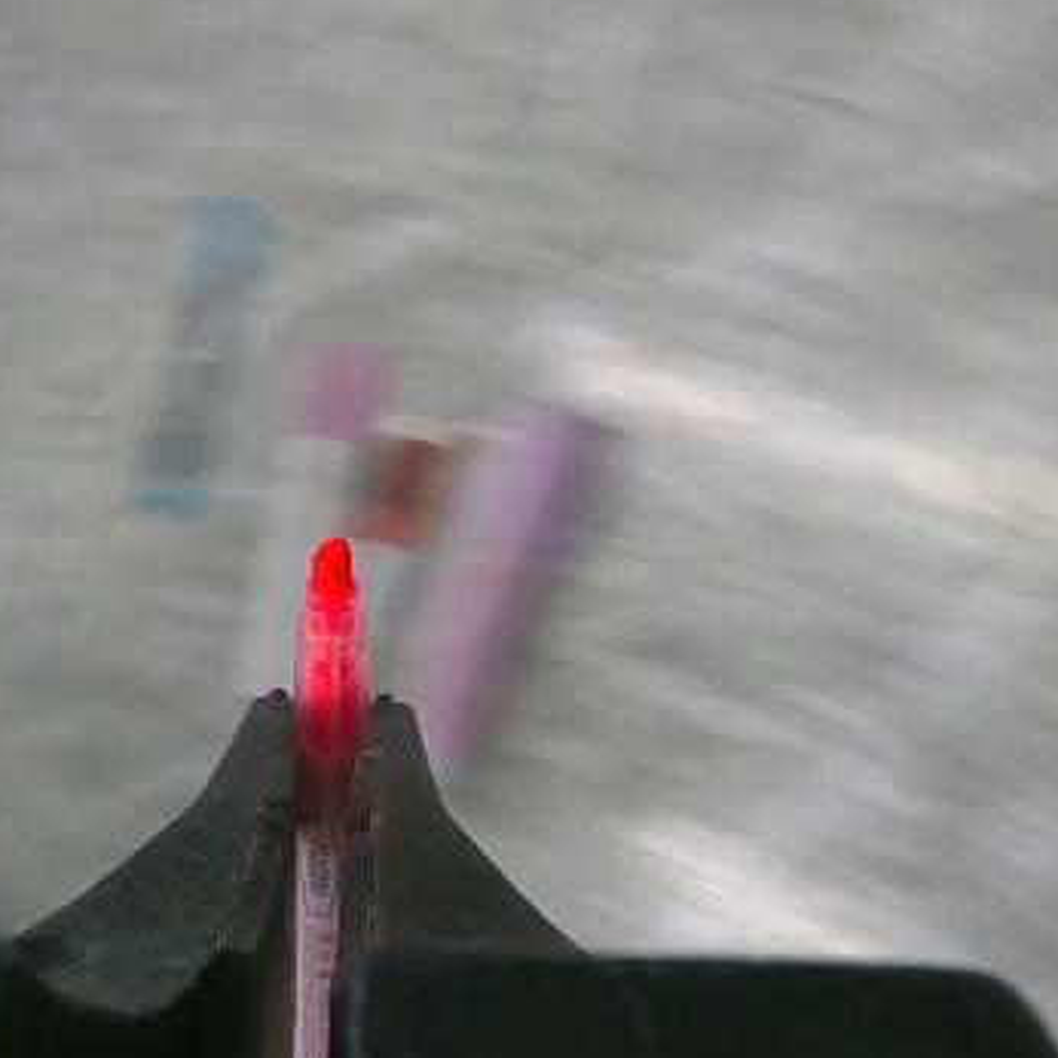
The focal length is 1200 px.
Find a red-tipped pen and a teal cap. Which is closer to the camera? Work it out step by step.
Red-tipped pen: pixel (331, 616), depth ≈ 13.6 cm
Teal cap: pixel (194, 362), depth ≈ 45.2 cm
Compare the depths: 13.6 < 45.2
Answer: red-tipped pen
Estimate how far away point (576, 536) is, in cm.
34.0
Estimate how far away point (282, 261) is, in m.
0.43
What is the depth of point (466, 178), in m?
0.38
